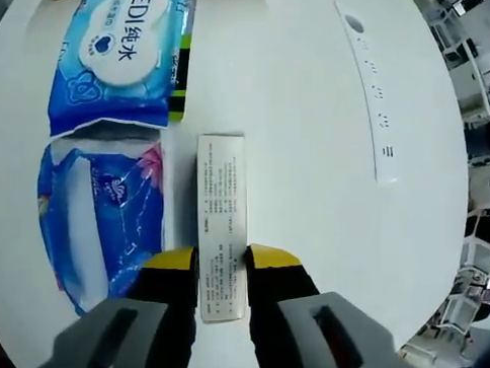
depth of the small white carton @ 222,152 - 118 millimeters.
depth of the blue wipes pack @ 117,58 - 139 millimeters.
depth of the white power strip @ 381,122 - 226 millimeters.
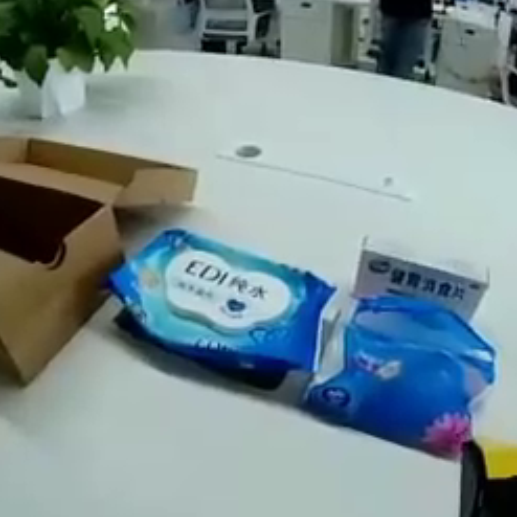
depth of the blue wipes pack @ 227,306 - 350 millimeters.
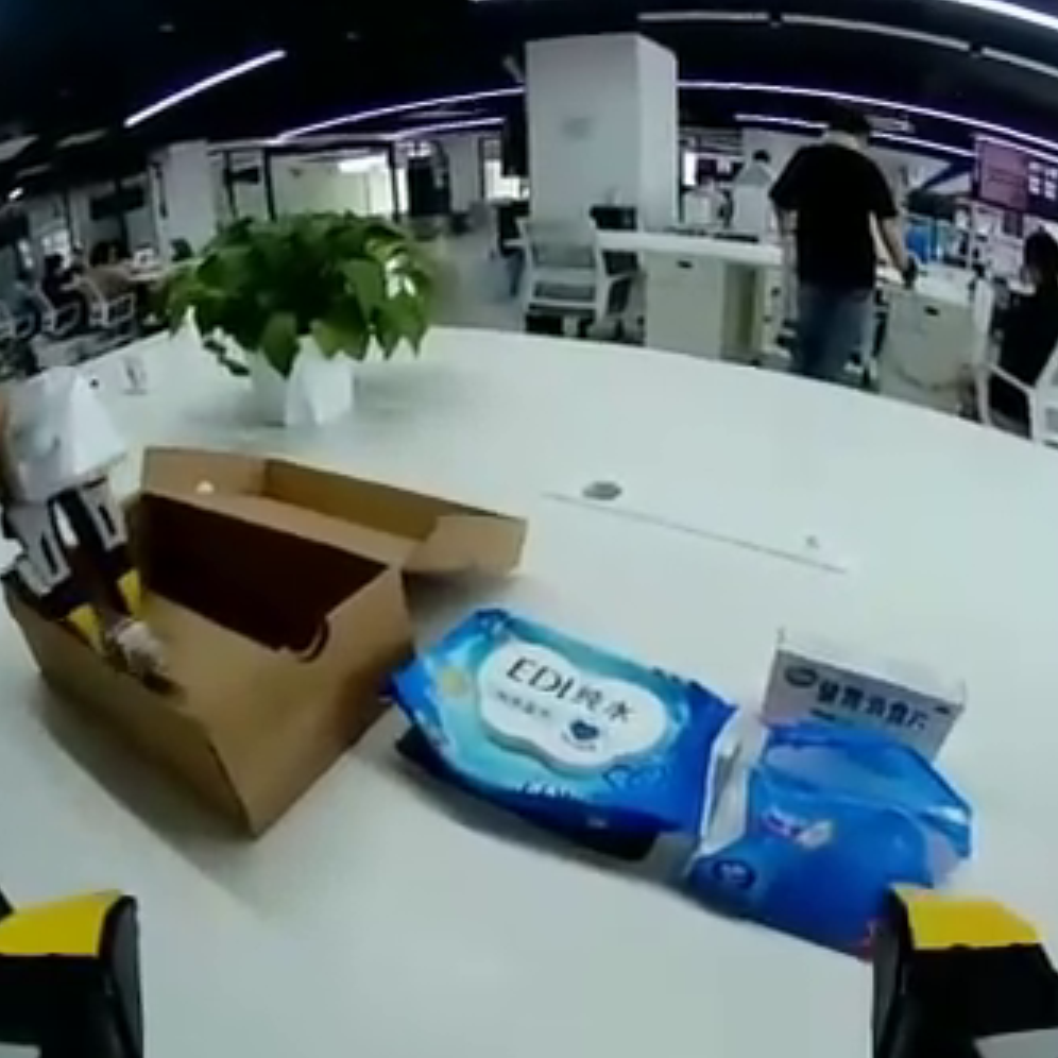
depth of the potted green plant @ 291,301 - 725 millimeters.
